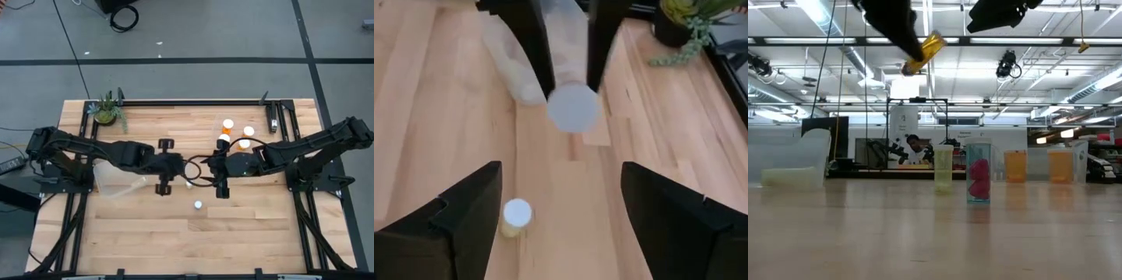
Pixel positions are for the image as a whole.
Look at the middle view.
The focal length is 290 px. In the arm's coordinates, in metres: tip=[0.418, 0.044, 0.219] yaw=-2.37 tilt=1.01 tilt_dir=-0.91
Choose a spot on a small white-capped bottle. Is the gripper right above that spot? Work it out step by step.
Small white-capped bottle: at (517, 214)
Spot straight below the gripper: (510, 271)
Gap right in the image ≈ -0.003 m
Gap up in the image ≈ 0.039 m
Image right, in the arm's axes = (cos(yaw), sin(yaw)) = (cos(-2.37), sin(-2.37)) = (-0.717, -0.697)
Image up, in the arm's axes = (-sin(yaw), cos(yaw)) = (0.697, -0.717)
Move = gap right × image right + gap up × image up = -0.003 × (-0.717, -0.697) + 0.039 × (0.697, -0.717) = (0.029, -0.026) m
New position = tip + move = (0.418, 0.044) + (0.029, -0.026) = (0.447, 0.018) m
Distance to move = √(0.029² + (-0.026)²) = 0.039 m
Lined up (within 0.02 m)? 0.039 ≥ 0.02, so no
